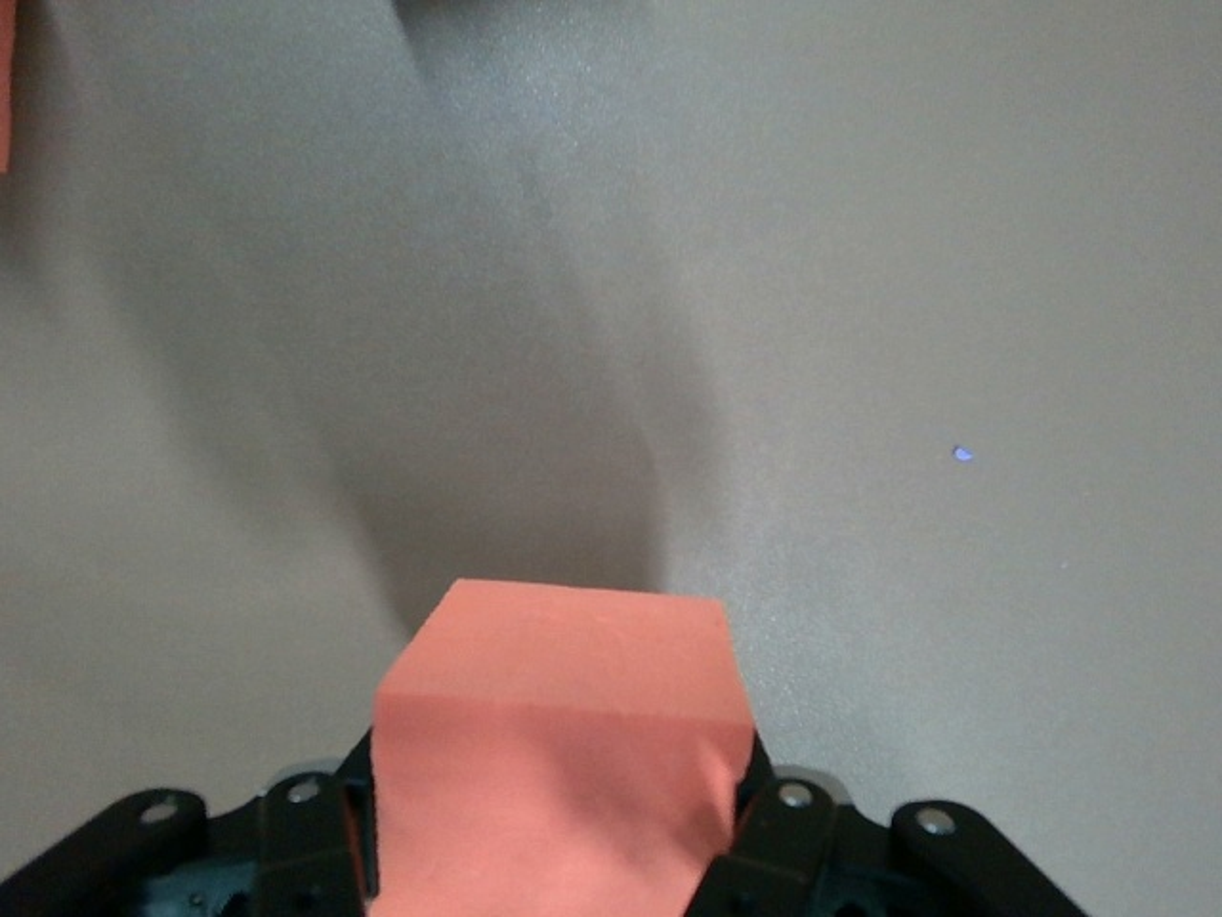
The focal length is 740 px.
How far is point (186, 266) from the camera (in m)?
0.19
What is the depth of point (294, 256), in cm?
19.4
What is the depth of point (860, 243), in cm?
19.6
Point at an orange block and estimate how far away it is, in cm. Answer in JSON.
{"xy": [562, 730], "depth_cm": 11.6}
